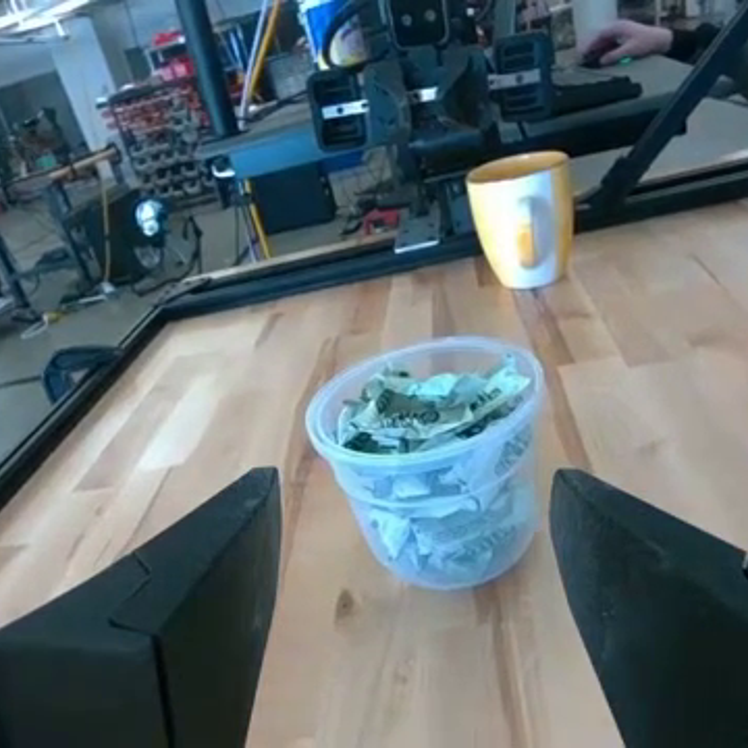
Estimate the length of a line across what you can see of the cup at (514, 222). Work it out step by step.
Real size ~ 6.6 cm
Opposite edges: (476, 228), (573, 214)
Size in the image = sqrt((573 - 476)**2 + (228 - 214)**2) = 98 px
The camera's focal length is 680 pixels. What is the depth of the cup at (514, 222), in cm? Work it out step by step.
Distance = focal length * real size / size in the image = 680 * 6.6 / 98 = 45.8 cm
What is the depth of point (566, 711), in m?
0.209
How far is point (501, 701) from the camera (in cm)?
21.7
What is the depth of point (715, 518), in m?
0.253
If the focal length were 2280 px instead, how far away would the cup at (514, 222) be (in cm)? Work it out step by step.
Distance = focal length * real size / size in the image = 2280 * 6.6 / 98 = 153.6 cm
